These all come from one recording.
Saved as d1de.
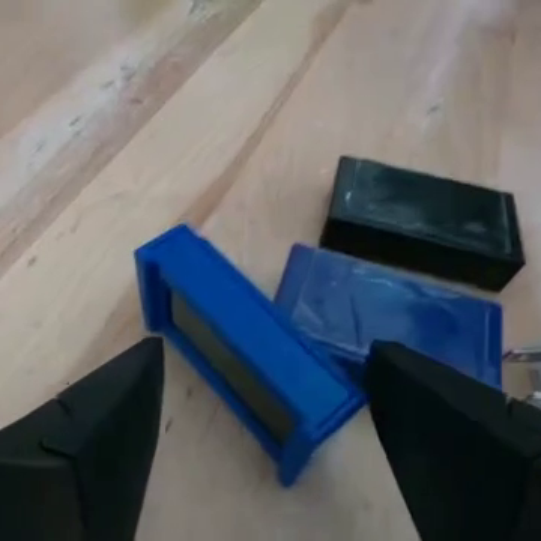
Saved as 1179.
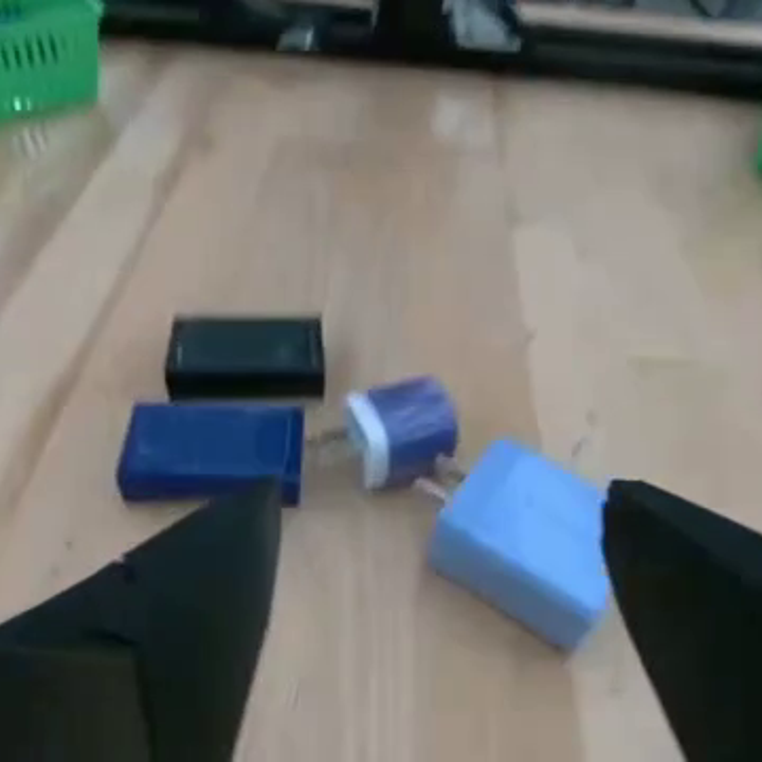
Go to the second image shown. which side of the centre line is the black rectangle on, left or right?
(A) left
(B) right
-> (A)
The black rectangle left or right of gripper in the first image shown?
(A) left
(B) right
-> (B)
